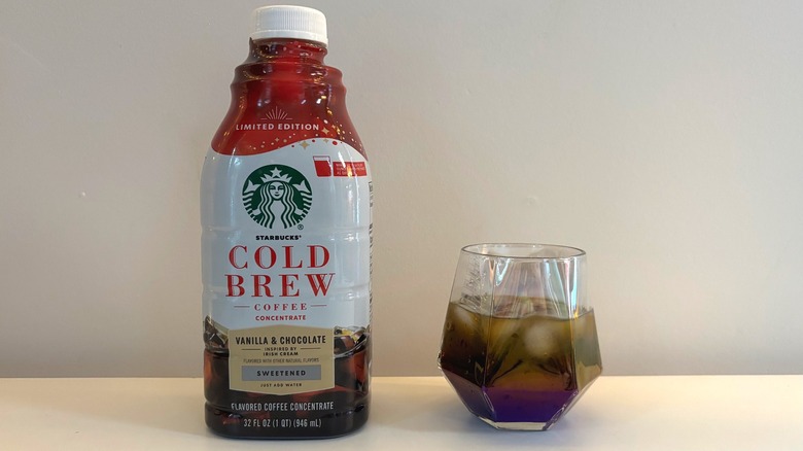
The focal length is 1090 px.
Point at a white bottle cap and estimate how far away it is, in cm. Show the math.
Pixel: (289, 23)
Endpoints: (253, 21), (325, 26)
Size in the image = √((325 - 253)² + (26 - 21)²) = 72 px
Actual size ≈ 3.8 cm
Depth = focal length × actual size / size in the image = 1090 × 3.8 / 72 = 57.5 cm
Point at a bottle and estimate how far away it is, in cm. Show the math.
Pixel: (287, 244)
Endpoints: (284, 436), (287, 6)
Size in the image = √((287 - 284)² + (436 - 6)²) = 430 px
Actual size ≈ 22.4 cm
Depth = focal length × actual size / size in the image = 1090 × 22.4 / 430 = 56.8 cm
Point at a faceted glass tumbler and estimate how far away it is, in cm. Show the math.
Pixel: (520, 333)
Endpoints: (518, 244), (520, 429)
Size in the image = √((520 - 518)² + (429 - 244)²) = 185 px
Actual size ≈ 9.8 cm
Depth = focal length × actual size / size in the image = 1090 × 9.8 / 185 = 57.7 cm
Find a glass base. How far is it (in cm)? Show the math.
Pixel: (518, 425)
Endpoints: (478, 417), (551, 425)
Size in the image = √((551 - 478)² + (425 - 417)²) = 73 px
Actual size ≈ 3.9 cm
Depth = focal length × actual size / size in the image = 1090 × 3.9 / 73 = 58.2 cm
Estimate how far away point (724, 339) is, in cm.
70.0
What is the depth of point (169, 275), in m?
0.683
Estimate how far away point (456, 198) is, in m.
0.681
